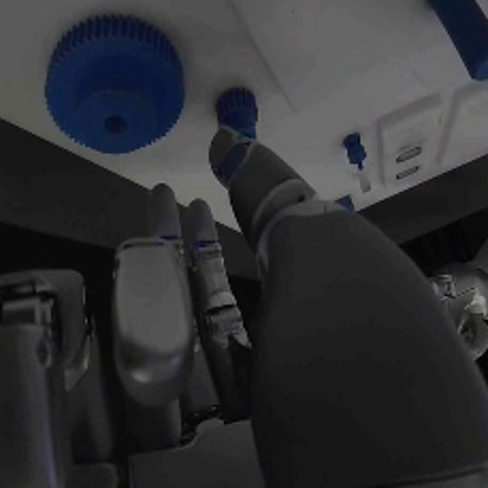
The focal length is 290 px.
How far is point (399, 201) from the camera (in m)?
0.386
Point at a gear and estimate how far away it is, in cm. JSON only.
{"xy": [116, 82], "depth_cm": 9.2}
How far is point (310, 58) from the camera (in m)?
0.118
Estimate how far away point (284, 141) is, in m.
0.195
